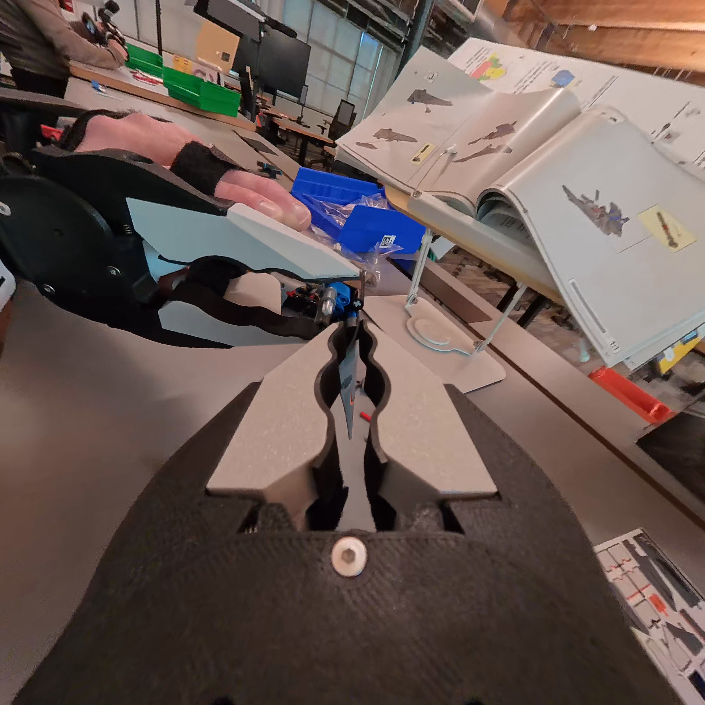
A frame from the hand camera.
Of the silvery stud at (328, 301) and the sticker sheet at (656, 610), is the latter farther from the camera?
yes
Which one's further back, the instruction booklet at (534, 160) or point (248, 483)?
the instruction booklet at (534, 160)
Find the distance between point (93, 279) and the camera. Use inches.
5.7 in
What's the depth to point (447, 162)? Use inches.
15.4 in
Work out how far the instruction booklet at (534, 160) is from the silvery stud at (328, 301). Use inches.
12.2 in
